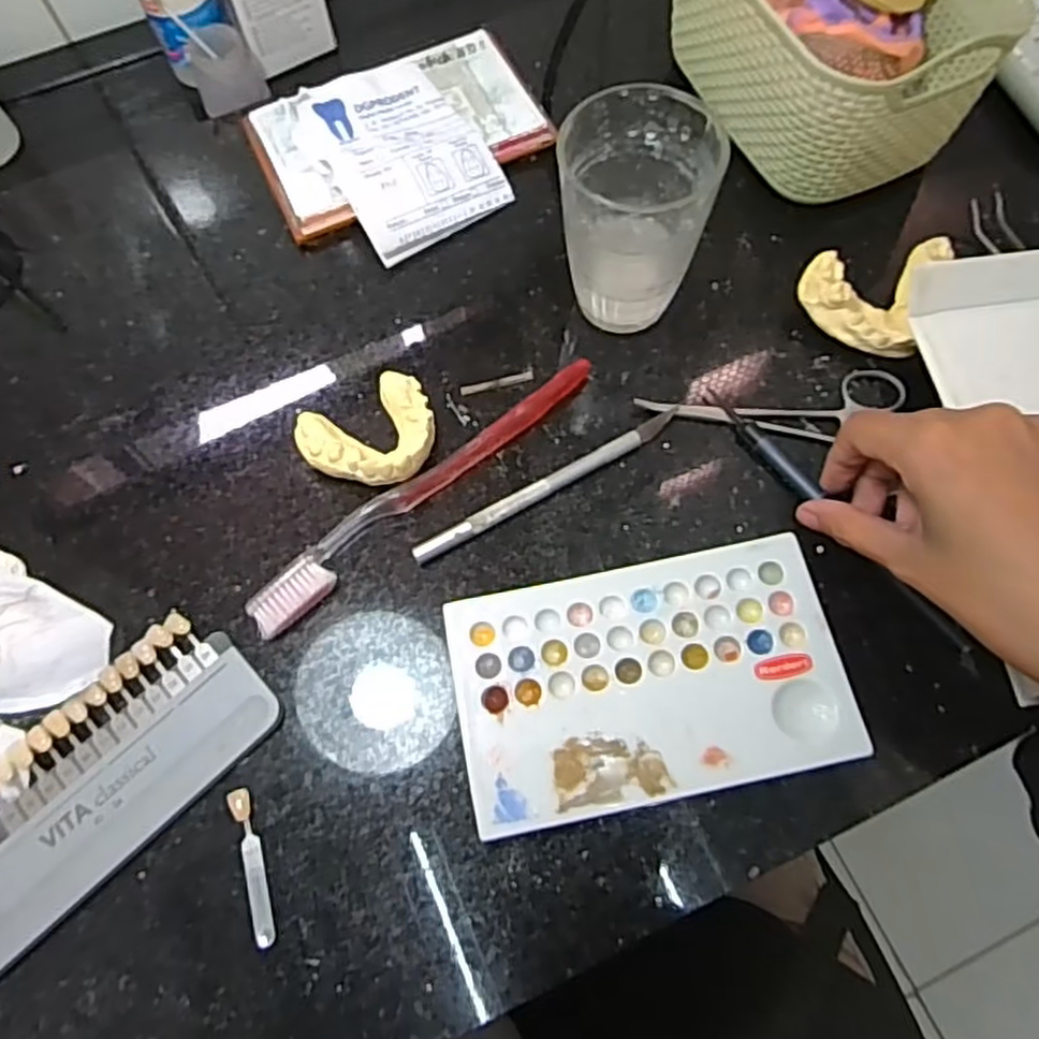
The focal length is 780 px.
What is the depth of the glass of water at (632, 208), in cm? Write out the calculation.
Edge pixels: (641, 82), (641, 331)
True size ≈ 11.3 cm
Size in the image = 331 - 82 = 249 px
Distance = focal length × true size / size in the image = 780 × 11.3 / 249 = 35.4 cm
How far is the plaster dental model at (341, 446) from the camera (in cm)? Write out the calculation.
Edge pixels: (303, 459), (428, 398)
True size ≈ 6.4 cm
Size in the image = √((428 - 303)² + (459 - 398)²) = 139 px
Distance = focal length × true size / size in the image = 780 × 6.4 / 139 = 35.9 cm
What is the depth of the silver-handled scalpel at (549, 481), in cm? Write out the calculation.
Edge pixels: (413, 558), (675, 414)
True size ≈ 13.6 cm
Size in the image = √((675 - 413)² + (558 - 414)²) = 299 px
Distance = focal length × true size / size in the image = 780 × 13.6 / 299 = 35.5 cm
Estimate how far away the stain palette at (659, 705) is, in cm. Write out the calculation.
Edge pixels: (459, 730), (838, 649)
True size ≈ 15.7 cm
Size in the image = √((838 - 459)² + (730 - 649)²) = 388 px
Distance = focal length × true size / size in the image = 780 × 15.7 / 388 = 31.6 cm
